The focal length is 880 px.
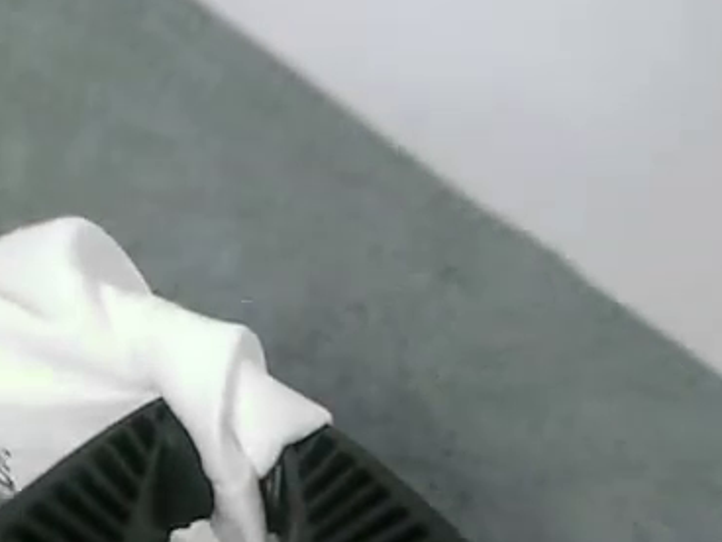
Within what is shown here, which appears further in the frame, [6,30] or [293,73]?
[293,73]

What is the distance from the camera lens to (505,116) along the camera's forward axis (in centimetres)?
44.8

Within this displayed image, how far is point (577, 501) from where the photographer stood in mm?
428

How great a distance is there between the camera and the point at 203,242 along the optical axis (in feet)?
1.304

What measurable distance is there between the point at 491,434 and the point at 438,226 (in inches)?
4.23

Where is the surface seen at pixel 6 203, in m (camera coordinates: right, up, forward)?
(-0.150, 0.029, 0.366)

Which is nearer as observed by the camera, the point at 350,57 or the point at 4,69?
the point at 4,69

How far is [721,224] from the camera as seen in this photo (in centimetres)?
44.4

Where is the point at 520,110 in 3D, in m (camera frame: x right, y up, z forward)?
(0.078, 0.078, 0.441)

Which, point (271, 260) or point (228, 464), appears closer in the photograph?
point (228, 464)

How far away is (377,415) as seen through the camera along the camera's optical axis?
40.2cm

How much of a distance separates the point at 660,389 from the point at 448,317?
0.126 meters

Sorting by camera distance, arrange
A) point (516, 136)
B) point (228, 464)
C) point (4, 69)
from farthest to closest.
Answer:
point (516, 136) > point (4, 69) > point (228, 464)

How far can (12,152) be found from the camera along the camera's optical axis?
0.376 metres

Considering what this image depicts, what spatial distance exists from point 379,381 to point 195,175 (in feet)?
0.422

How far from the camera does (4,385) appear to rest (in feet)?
0.471

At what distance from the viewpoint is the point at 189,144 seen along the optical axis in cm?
41.4

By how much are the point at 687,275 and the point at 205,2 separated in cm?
28.4

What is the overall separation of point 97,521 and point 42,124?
1.059 feet

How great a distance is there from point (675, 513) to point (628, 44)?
0.745 ft

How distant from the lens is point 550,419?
1.443 feet

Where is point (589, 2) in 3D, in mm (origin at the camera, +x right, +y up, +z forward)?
(98, 115, 390)

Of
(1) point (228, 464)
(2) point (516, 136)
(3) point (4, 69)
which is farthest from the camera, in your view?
(2) point (516, 136)
